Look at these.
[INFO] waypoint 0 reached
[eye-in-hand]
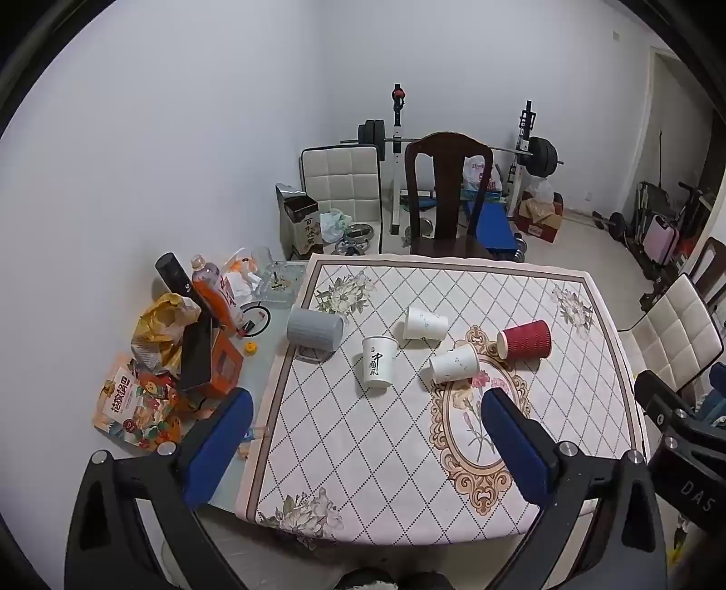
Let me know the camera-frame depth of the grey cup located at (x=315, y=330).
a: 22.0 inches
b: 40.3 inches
a
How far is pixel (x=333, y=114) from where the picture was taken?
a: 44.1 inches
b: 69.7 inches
b
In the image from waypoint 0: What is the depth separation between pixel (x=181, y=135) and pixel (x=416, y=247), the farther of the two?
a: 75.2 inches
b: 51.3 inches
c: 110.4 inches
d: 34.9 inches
d
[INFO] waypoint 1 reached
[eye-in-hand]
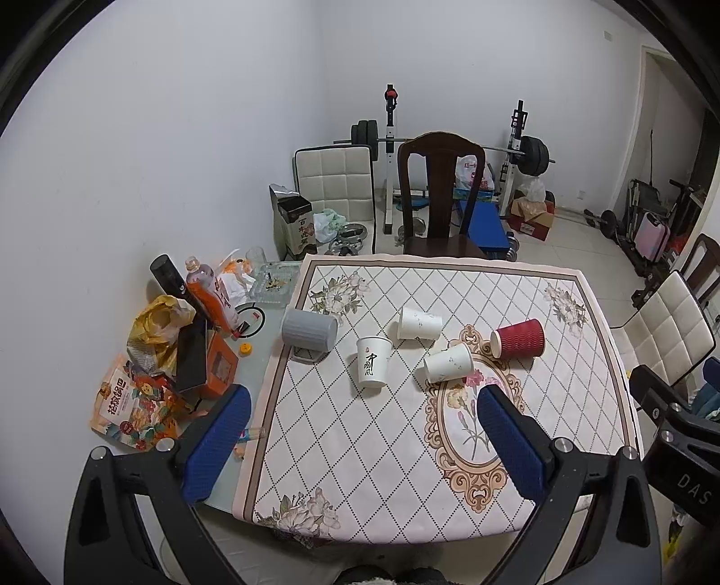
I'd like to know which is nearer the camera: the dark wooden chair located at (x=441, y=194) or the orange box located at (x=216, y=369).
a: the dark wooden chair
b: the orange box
b
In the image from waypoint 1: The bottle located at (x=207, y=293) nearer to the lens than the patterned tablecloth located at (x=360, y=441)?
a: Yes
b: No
b
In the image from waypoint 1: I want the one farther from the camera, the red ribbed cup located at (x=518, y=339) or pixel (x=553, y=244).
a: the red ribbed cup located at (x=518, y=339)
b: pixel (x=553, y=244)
b
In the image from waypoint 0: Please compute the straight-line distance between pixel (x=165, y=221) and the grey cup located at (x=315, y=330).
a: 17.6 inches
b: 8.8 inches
a
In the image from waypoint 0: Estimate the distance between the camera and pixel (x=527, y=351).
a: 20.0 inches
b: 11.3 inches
a
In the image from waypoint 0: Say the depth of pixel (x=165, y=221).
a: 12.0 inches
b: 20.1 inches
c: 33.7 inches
b
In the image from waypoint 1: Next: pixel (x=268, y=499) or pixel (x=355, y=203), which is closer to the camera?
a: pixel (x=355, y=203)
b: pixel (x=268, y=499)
b
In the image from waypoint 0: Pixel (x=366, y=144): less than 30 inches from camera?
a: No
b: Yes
a
